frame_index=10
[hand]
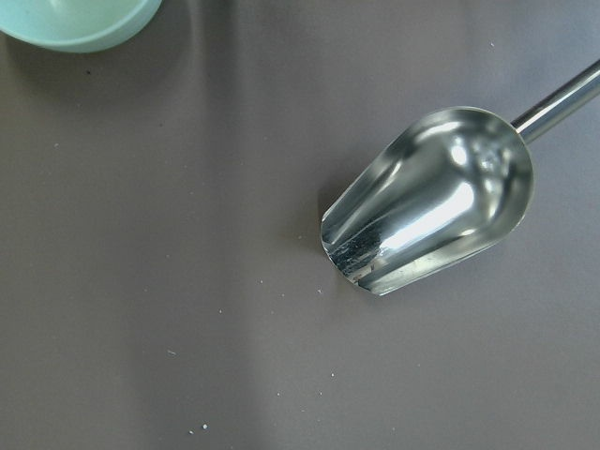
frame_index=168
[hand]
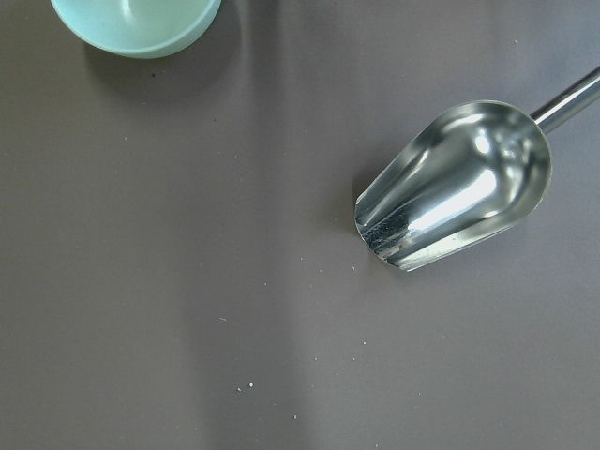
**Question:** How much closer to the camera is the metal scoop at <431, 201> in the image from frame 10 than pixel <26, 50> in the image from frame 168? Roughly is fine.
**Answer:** 78 mm

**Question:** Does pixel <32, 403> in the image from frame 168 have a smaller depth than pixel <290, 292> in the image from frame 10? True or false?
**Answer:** False

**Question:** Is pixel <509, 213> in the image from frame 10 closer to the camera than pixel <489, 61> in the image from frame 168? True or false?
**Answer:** True

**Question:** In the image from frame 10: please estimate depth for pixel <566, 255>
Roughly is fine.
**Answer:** 326 mm

